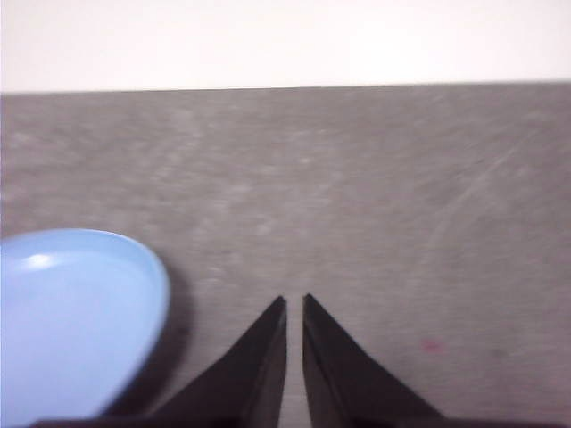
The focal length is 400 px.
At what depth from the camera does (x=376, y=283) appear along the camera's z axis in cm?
29.2

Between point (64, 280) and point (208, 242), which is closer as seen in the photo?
point (64, 280)

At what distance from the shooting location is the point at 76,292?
0.958 ft

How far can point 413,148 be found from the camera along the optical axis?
46.7cm

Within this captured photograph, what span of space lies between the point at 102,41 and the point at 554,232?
0.71 m

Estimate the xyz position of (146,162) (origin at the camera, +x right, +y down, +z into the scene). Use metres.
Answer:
(-0.174, -0.060, 0.482)

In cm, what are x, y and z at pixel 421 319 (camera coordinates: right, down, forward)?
(8.4, 6.9, 26.2)

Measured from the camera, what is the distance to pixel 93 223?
37.9 cm

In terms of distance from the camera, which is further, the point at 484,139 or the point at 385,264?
the point at 484,139

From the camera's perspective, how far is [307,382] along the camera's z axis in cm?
11.2

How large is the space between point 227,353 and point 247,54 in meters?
0.65

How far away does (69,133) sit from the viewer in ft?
1.89

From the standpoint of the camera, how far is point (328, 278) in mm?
299

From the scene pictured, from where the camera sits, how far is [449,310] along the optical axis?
10.50 inches

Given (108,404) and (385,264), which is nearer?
(108,404)

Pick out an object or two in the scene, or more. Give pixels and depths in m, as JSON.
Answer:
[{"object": "blue plate", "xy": [72, 322], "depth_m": 0.271}]

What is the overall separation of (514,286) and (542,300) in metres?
0.02

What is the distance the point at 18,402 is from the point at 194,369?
97mm
